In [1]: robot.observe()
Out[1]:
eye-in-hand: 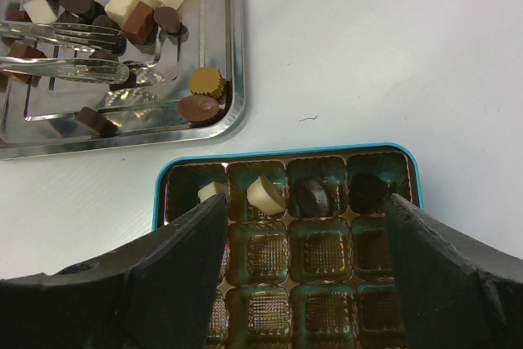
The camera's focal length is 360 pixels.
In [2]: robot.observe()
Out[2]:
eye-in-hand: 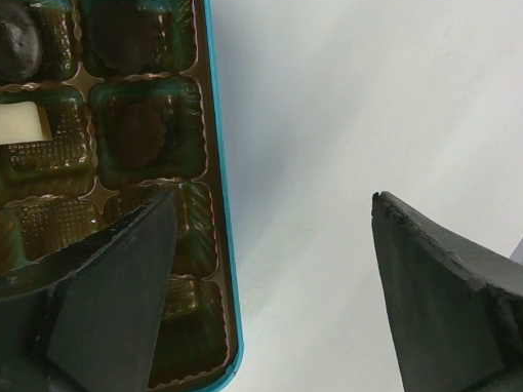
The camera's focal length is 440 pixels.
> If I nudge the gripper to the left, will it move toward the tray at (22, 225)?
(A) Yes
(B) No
(A)
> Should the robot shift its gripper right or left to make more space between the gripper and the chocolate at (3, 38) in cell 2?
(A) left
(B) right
(B)
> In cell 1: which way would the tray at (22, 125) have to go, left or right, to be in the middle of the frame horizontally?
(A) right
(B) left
(A)
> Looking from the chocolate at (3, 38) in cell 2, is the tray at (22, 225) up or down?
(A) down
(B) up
(A)
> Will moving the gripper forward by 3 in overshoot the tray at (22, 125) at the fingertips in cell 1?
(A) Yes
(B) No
(B)
